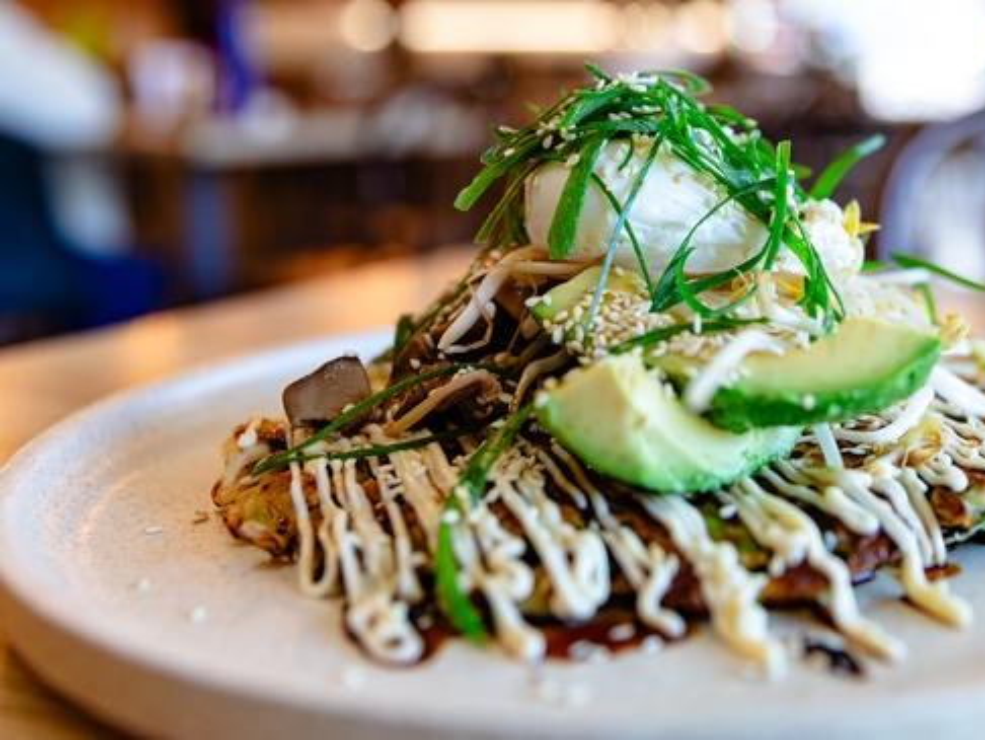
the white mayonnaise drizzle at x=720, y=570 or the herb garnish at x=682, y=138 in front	The white mayonnaise drizzle
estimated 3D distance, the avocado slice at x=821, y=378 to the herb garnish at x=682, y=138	7.0 centimetres
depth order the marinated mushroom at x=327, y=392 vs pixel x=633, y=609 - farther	The marinated mushroom at x=327, y=392
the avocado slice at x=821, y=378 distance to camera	33.9 centimetres
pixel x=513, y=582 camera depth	32.0 centimetres
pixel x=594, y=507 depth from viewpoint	34.1 centimetres
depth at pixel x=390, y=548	33.7 centimetres
